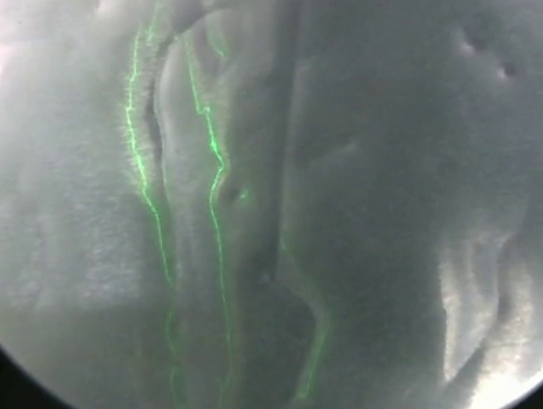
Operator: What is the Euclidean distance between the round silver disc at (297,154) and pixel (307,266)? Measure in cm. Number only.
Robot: 1.2
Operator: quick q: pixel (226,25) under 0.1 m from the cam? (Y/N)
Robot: Y
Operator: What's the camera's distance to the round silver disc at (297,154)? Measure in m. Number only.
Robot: 0.057
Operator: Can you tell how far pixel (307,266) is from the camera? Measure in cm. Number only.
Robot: 5.5
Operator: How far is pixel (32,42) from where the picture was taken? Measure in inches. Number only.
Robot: 2.4
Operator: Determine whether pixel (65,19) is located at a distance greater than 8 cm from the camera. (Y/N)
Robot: N
